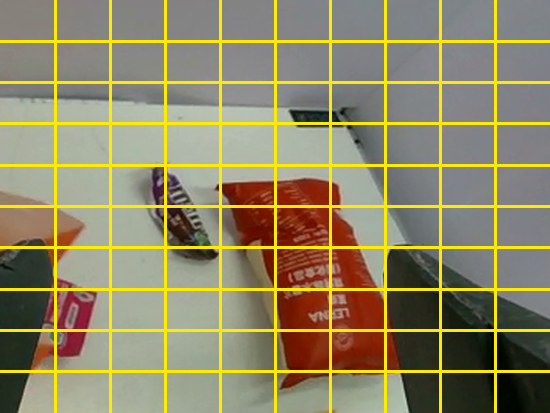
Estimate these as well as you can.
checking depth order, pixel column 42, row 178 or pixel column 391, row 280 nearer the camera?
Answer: pixel column 391, row 280
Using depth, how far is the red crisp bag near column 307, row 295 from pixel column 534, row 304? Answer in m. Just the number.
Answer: 0.392
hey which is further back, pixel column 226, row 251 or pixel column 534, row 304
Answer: pixel column 534, row 304
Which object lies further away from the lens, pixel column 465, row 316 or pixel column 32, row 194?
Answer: pixel column 32, row 194
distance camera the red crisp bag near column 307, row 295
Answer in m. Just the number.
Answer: 0.666
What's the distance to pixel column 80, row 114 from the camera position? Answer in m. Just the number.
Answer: 0.721
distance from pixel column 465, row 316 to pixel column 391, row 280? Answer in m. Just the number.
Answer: 0.047
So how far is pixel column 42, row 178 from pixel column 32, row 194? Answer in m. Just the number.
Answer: 0.025
